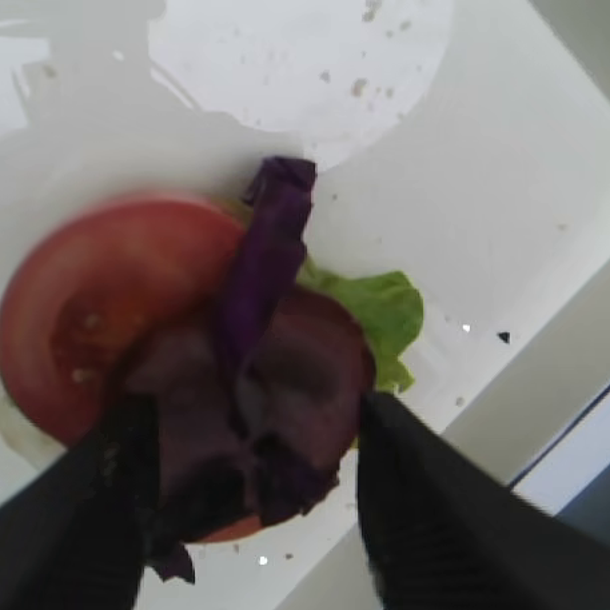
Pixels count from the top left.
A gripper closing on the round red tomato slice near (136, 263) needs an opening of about 2.8 cm.
